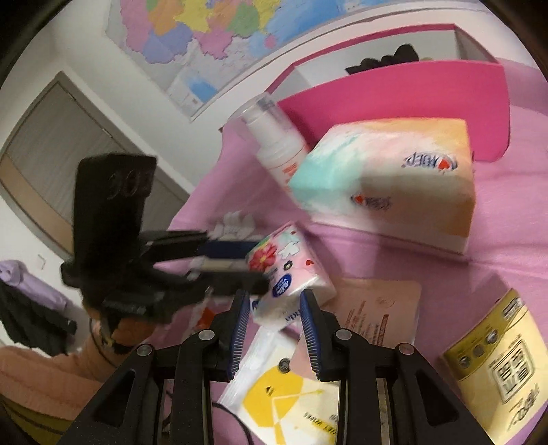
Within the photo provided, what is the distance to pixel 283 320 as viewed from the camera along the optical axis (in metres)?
0.126

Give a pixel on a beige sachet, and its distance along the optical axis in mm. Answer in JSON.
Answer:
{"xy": [383, 311], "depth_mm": 102}

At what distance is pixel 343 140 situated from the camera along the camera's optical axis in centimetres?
13.6

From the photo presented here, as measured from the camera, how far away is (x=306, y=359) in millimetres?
111

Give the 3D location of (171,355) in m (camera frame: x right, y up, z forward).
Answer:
(-0.041, -0.046, 0.068)

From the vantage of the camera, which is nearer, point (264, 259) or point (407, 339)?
point (407, 339)

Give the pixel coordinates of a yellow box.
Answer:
(496, 363)

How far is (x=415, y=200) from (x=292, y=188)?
0.089m

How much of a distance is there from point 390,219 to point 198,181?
51.76 inches

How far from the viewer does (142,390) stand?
4.3 cm

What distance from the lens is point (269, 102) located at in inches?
5.69

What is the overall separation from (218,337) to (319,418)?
7.7 centimetres

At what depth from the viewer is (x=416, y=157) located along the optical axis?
9.0cm

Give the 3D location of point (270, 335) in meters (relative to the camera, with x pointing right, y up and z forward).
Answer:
(-0.004, -0.069, 0.142)

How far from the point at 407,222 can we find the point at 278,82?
0.924ft

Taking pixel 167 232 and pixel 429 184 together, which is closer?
pixel 429 184

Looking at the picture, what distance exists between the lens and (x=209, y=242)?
185 mm

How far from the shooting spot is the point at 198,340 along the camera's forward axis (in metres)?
0.073

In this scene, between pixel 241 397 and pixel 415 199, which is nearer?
pixel 415 199
